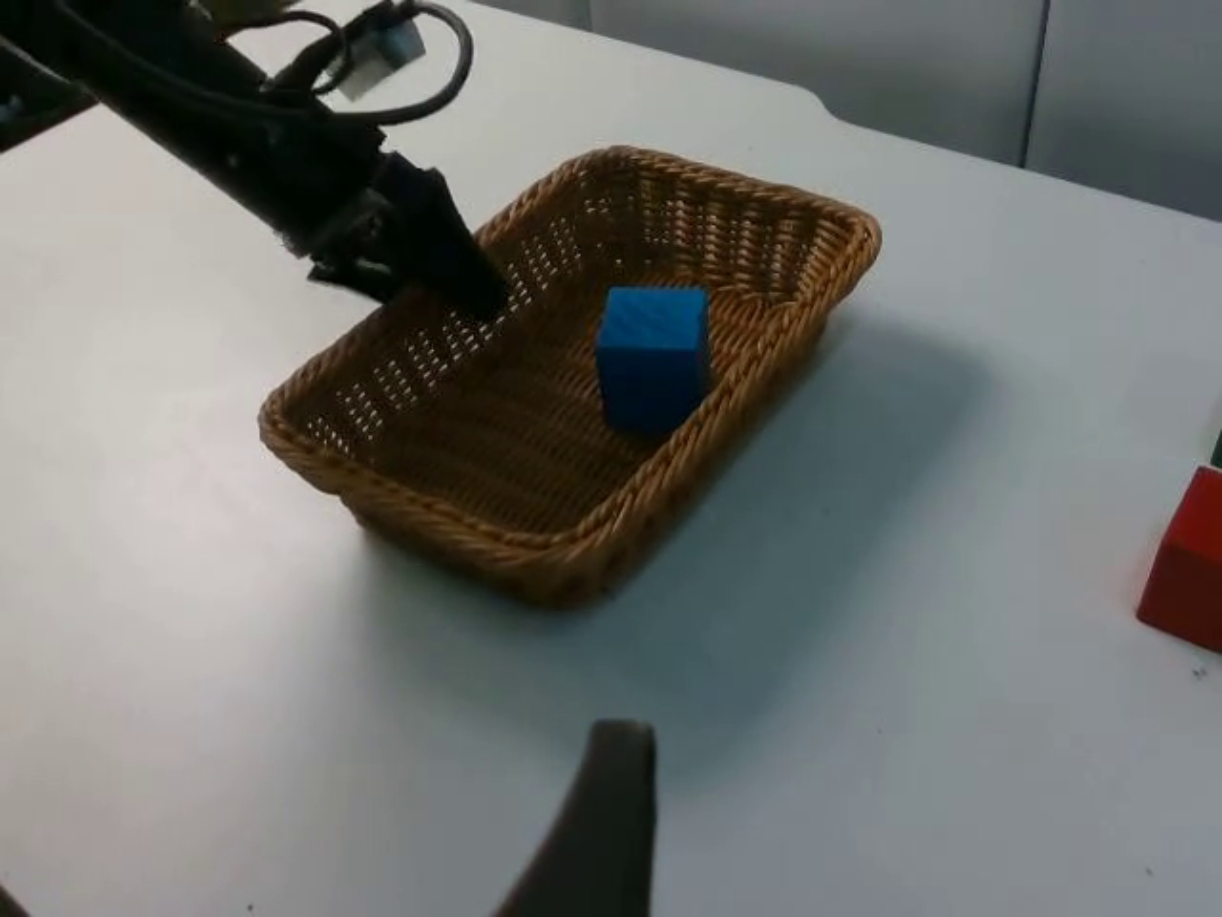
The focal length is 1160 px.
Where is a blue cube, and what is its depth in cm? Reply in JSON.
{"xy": [652, 352], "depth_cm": 55.9}
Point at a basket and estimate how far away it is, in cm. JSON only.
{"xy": [451, 428], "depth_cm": 61.0}
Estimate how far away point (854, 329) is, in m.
0.656
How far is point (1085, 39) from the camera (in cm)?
75.3
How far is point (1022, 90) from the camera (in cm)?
80.1
